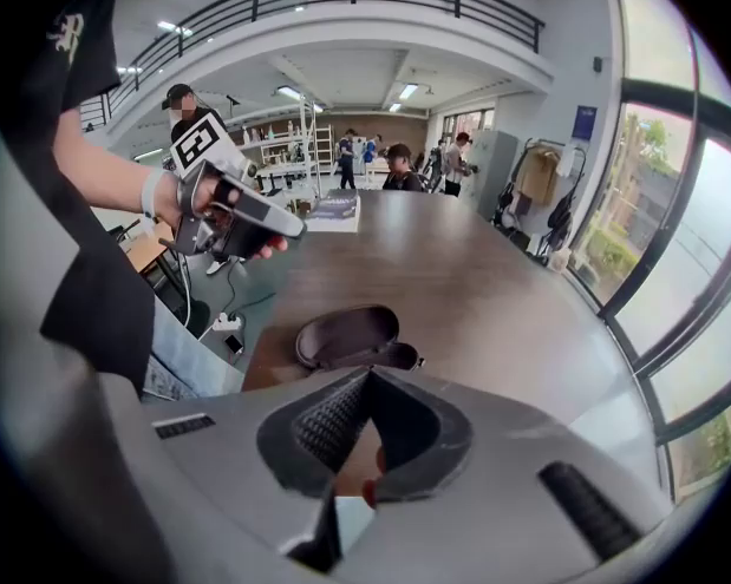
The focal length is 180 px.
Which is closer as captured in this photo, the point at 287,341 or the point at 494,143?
the point at 287,341

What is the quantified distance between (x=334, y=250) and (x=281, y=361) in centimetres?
32.8

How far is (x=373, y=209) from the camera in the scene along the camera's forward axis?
2.425 ft

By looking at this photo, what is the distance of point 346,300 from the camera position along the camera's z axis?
37.0 centimetres

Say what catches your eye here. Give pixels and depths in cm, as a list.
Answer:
- case (350, 338): 29.8 cm
- table (403, 257): 48.4 cm

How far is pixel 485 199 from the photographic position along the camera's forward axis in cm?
255.9

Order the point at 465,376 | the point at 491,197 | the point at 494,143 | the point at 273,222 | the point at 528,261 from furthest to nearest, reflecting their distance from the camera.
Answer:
the point at 491,197 > the point at 494,143 > the point at 528,261 > the point at 465,376 > the point at 273,222

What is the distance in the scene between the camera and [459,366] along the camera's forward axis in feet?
0.891

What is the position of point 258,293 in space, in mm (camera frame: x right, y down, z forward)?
(-964, 18, 1468)

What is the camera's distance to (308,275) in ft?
1.376

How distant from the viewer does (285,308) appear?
0.346 m

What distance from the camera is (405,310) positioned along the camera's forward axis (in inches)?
13.93

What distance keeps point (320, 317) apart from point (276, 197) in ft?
10.014

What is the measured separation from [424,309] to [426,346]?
0.277 ft

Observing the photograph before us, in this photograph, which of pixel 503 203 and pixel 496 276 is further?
pixel 503 203

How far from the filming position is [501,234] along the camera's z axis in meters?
0.642

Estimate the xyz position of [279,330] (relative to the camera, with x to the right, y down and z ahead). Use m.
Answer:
(-0.159, 0.073, 0.309)

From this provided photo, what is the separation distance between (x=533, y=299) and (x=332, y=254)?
0.571 m
